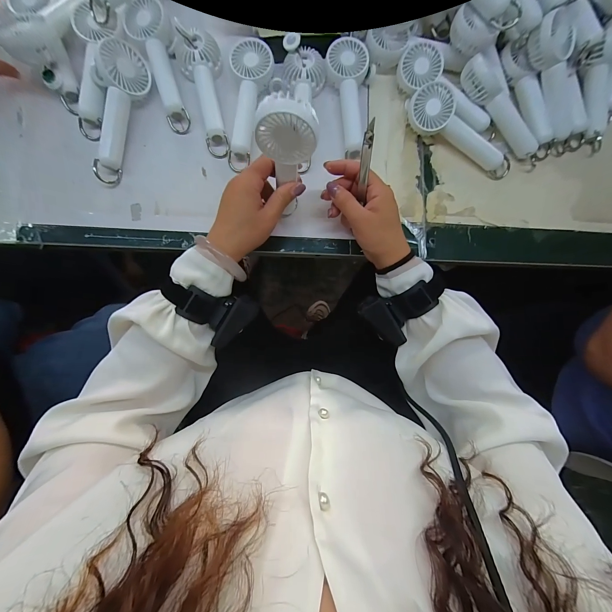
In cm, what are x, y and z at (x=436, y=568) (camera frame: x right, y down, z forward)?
(7.4, 14.8, 15.1)

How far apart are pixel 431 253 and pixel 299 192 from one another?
0.654ft

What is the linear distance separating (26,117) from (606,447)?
0.959 meters

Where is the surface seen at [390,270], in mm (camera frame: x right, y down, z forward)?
(101, -42, 317)

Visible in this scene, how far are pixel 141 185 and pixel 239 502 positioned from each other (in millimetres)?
386

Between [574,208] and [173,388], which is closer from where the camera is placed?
[173,388]

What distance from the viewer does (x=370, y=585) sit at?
5.61 inches

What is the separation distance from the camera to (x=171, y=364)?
0.992 ft

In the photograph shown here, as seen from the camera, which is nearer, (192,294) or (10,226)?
(192,294)

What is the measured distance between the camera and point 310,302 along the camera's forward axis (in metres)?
1.135

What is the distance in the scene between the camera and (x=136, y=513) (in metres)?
0.164

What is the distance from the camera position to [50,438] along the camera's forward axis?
23.4cm

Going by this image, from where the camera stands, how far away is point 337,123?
37.5cm

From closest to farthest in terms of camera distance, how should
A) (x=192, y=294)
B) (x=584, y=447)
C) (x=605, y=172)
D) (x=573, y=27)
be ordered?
(x=192, y=294) → (x=573, y=27) → (x=605, y=172) → (x=584, y=447)

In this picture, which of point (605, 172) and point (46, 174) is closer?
point (46, 174)

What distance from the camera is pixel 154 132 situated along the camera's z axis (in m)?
0.366

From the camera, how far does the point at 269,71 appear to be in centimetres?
35.4

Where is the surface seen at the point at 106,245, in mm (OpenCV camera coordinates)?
(-259, -79, 347)

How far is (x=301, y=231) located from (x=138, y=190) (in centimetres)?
22.5

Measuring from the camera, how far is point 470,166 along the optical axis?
14.93 inches

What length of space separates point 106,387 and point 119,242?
189 millimetres

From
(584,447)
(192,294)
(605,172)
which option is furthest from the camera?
(584,447)

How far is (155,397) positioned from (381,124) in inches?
17.99
